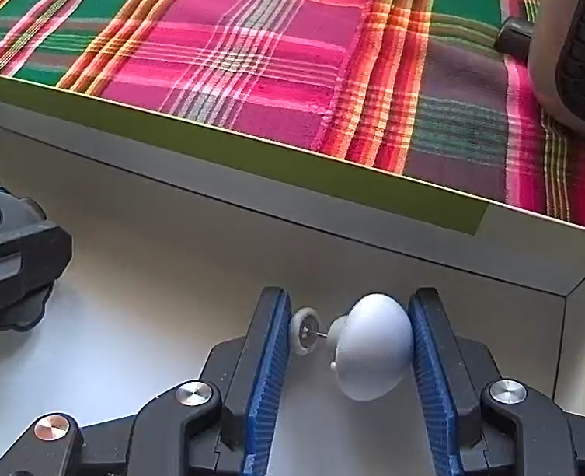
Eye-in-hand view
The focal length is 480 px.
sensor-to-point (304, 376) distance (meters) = 0.125
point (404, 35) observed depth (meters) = 0.197
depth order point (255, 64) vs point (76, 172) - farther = point (255, 64)
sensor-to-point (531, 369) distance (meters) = 0.118
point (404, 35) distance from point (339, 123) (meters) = 0.063
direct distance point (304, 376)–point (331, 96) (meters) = 0.107
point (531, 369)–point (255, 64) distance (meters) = 0.155
